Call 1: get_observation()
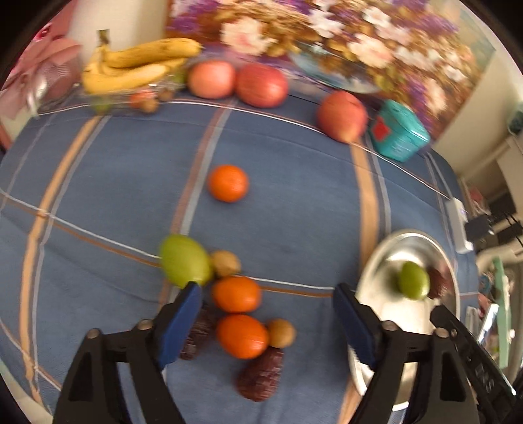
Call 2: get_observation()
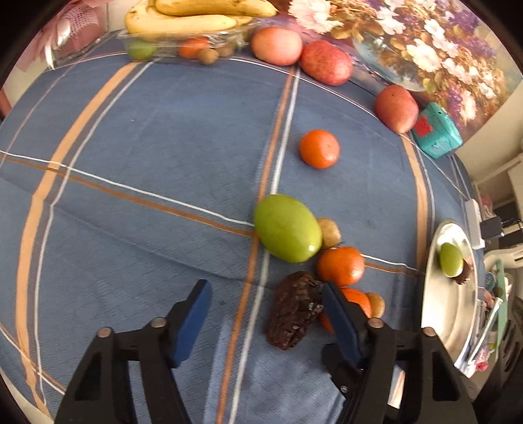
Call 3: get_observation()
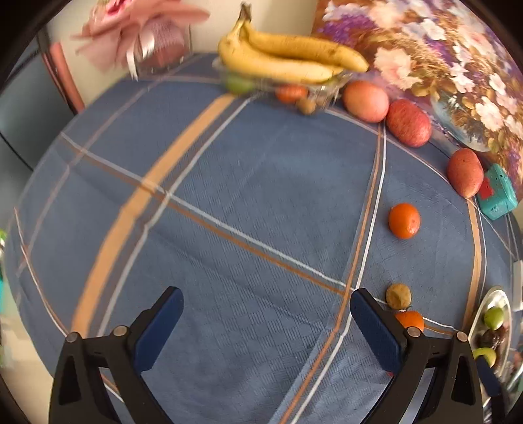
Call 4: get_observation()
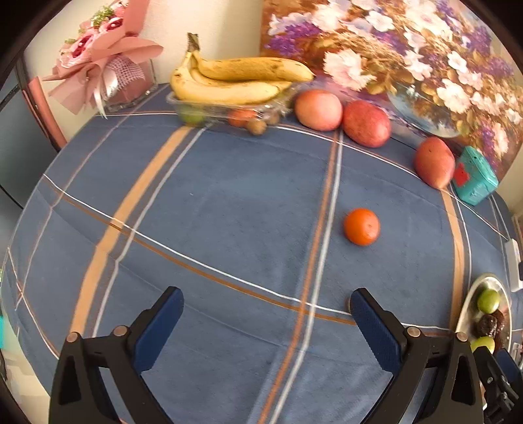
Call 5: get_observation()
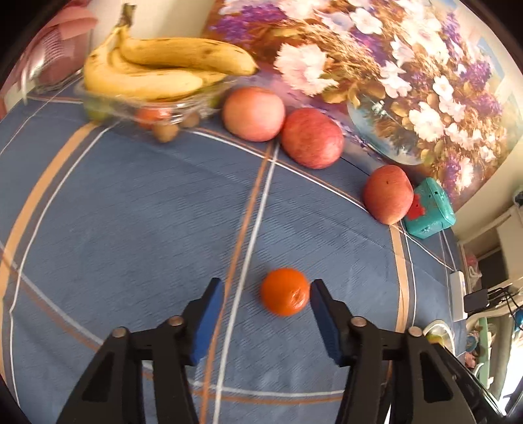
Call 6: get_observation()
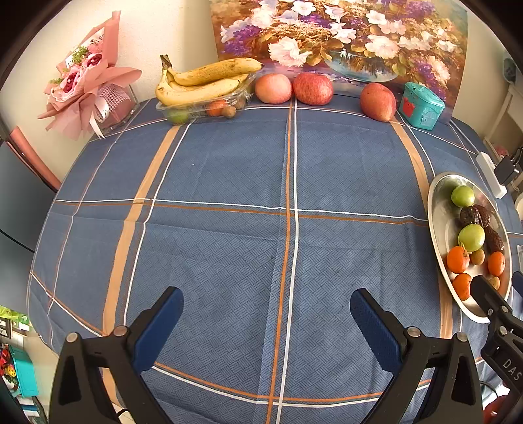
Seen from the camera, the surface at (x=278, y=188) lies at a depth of 9.5 in.
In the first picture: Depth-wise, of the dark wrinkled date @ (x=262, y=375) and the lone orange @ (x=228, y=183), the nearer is the dark wrinkled date.
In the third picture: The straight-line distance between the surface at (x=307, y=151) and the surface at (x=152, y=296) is 8.3 in.
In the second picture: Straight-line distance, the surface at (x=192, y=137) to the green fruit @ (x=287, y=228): 4.4 in.
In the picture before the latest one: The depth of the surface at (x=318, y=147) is 7.8 in.
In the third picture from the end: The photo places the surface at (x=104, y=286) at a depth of 6.1 in.
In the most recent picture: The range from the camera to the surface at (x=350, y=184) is 9.2 in.
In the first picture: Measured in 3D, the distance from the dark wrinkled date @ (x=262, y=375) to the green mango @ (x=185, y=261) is 4.3 in.
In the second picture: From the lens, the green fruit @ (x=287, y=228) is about 4.7 in away.
